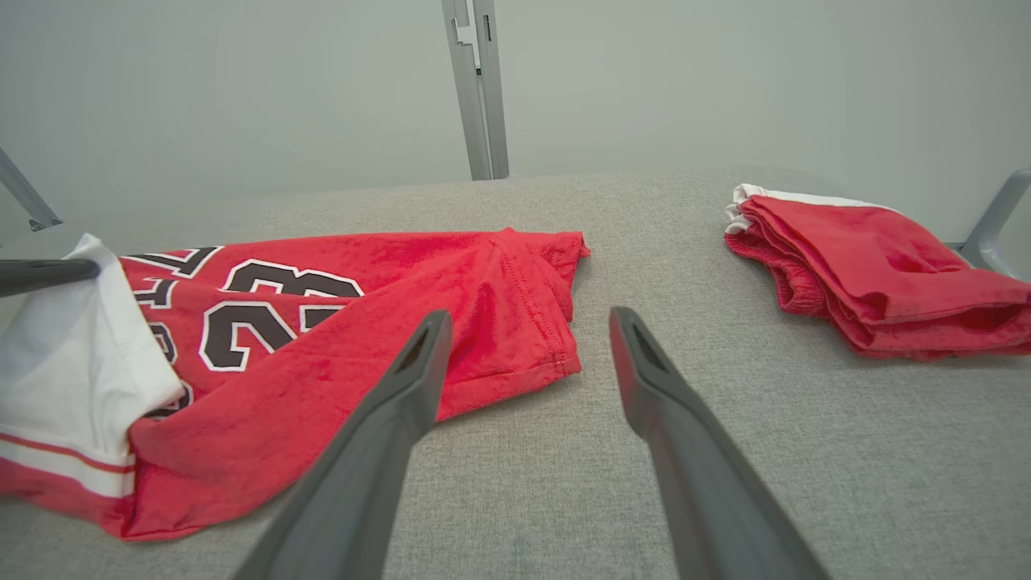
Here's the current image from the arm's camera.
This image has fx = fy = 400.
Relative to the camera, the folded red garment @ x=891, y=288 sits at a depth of 21 centimetres.
